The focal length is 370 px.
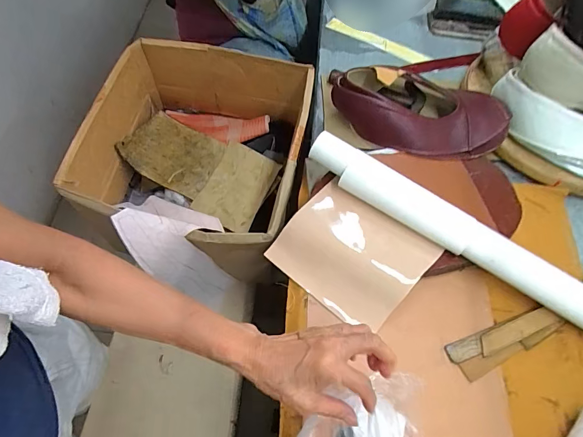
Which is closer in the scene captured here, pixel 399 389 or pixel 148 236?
pixel 399 389

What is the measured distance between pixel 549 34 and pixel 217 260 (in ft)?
1.971

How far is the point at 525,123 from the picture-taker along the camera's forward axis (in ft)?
1.983

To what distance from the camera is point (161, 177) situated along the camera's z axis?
27.30 inches

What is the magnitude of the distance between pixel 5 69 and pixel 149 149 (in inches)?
42.04

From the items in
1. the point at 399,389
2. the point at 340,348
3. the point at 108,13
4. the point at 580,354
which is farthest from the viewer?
the point at 108,13

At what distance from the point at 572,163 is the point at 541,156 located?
0.042m

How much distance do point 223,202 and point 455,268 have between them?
41.9 centimetres

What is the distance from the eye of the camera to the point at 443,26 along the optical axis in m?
0.790

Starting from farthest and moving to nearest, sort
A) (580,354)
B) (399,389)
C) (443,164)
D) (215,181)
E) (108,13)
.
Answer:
(108,13) > (215,181) > (443,164) > (580,354) > (399,389)

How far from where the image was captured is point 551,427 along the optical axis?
16.92 inches

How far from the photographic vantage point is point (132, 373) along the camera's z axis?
0.622m

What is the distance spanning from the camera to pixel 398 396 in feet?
1.343

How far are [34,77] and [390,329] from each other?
146.4 cm

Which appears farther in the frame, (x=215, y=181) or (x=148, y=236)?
(x=215, y=181)

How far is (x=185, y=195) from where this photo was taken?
2.285 feet

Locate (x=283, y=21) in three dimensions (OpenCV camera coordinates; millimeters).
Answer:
(-22, -472, 884)

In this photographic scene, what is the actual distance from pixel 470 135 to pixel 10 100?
1.485m

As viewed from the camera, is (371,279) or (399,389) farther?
(371,279)

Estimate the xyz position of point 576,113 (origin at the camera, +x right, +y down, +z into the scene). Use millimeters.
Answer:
(438, -162, 588)

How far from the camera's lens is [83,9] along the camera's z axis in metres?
1.317

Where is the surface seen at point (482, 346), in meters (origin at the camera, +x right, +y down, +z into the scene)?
(0.233, 0.157, 0.463)

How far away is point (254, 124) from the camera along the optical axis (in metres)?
0.754
